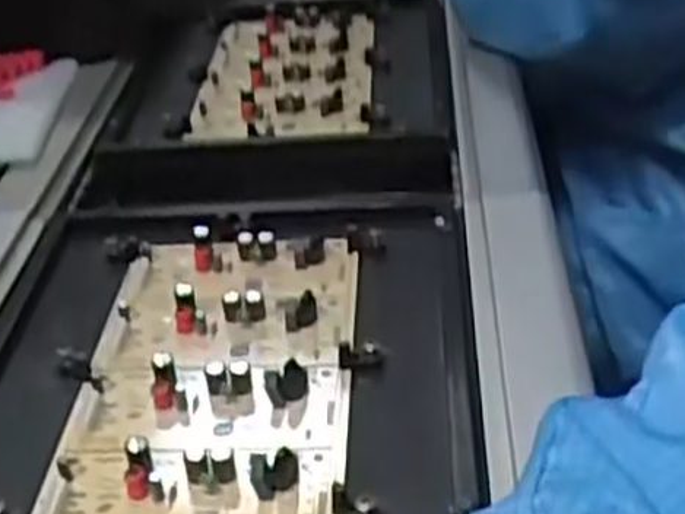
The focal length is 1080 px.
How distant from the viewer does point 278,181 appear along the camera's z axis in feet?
2.368

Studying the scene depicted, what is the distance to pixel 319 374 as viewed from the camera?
19.42 inches

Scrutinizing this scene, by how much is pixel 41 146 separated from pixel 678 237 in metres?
0.511

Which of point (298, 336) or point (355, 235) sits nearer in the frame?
point (298, 336)

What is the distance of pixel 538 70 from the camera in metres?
0.800

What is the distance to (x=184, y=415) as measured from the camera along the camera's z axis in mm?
474

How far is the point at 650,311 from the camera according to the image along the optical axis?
89.2 centimetres

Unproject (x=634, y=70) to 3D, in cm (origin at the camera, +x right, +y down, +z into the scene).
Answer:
(22.7, -14.5, 84.5)

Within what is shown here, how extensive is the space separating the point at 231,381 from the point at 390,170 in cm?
25.8

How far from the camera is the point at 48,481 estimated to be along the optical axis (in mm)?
439

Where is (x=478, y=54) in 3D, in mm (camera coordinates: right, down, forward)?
(95, -142, 763)

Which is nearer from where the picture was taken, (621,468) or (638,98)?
(621,468)

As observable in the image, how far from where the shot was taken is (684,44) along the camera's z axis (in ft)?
2.757

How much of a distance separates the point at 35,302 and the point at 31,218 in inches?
4.09

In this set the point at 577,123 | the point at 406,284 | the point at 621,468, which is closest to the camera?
the point at 621,468

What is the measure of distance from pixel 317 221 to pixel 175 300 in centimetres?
10.7

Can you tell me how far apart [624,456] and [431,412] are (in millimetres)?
179

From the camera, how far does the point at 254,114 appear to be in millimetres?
712

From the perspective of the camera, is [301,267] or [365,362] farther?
[301,267]

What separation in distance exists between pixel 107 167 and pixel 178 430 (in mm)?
269

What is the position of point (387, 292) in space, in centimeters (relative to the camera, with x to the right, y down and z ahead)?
(2.3, 1.8, 55.4)

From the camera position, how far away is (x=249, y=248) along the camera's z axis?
570 millimetres

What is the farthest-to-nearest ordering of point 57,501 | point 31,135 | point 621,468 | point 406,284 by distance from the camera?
point 31,135 > point 406,284 > point 57,501 > point 621,468
